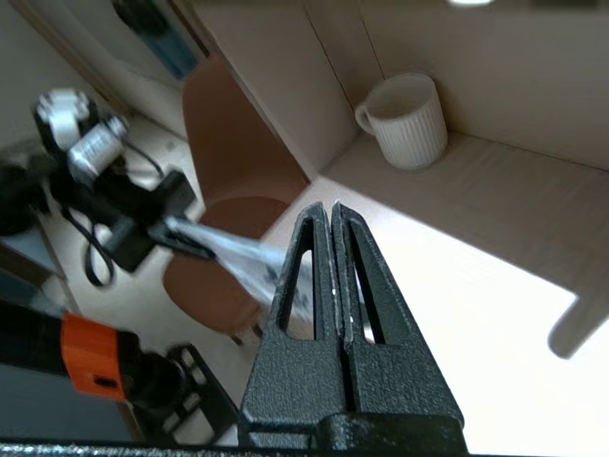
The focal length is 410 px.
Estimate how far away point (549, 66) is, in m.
0.410
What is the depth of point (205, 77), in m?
0.980
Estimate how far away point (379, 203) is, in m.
0.560
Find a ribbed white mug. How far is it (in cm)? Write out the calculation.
Position in the image: (414, 148)
Opposite edges: (388, 78), (415, 168)
Apparent span = √((415 − 388)² + (168 − 78)²) = 94 px
True span ≈ 12.6 cm
Distance = focal length × true span ÷ apparent span = 410 × 12.6 ÷ 94 = 55.0 cm
